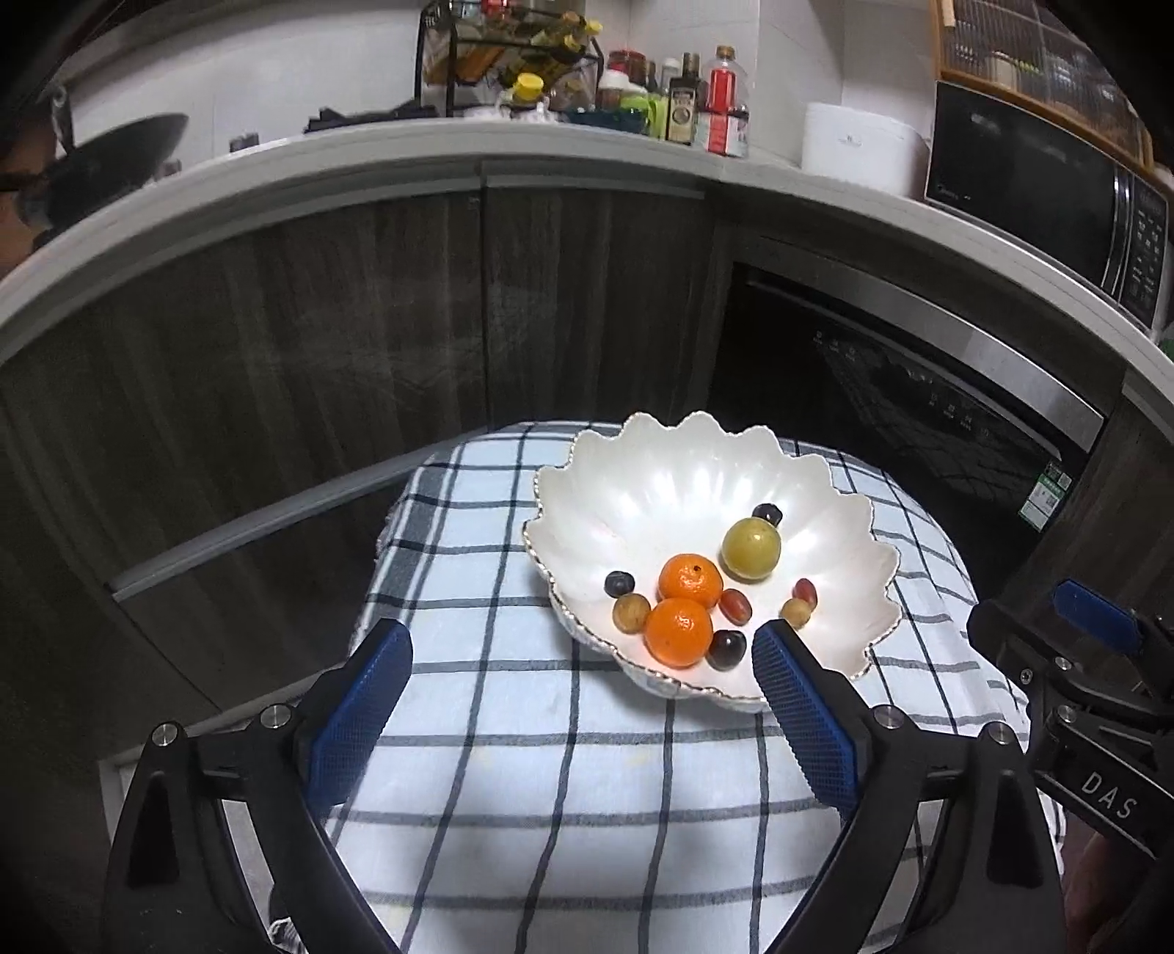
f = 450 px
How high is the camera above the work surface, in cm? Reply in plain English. It's 27.0 centimeters up.
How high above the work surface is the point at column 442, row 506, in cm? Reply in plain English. Its height is 0.0 centimeters.
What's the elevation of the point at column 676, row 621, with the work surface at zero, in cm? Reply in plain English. It's 4.1 centimeters up.
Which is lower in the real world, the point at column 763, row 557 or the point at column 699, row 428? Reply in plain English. The point at column 763, row 557 is lower.
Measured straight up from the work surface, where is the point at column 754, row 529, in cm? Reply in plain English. Its height is 4.6 centimeters.
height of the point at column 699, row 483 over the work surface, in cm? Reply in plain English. It's 1.8 centimeters up.
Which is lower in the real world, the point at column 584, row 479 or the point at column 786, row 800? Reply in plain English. It's the point at column 786, row 800.
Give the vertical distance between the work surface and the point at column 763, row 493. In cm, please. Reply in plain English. It's 2.4 centimeters up.
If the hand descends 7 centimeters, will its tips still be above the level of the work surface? Yes
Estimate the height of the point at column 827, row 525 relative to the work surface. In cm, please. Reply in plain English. Its height is 3.1 centimeters.
